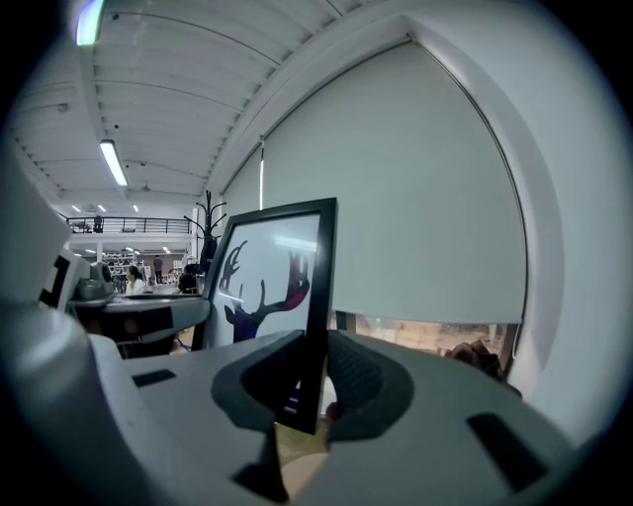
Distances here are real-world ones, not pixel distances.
- Estimate the distance that separates the point at x=358, y=268 and the point at x=367, y=274.
- The distance from the point at x=358, y=268 to the point at x=367, y=274 is 0.056m.
- Would you say the point at x=357, y=369 or the point at x=358, y=268 is farther from the camera?
- Between the point at x=358, y=268 and the point at x=357, y=369, the one that lies farther from the camera is the point at x=358, y=268.
- The point at x=357, y=369 from the point at x=414, y=277, distance?
- Measured point to point, the point at x=357, y=369 and the point at x=414, y=277 are 0.631m apart.
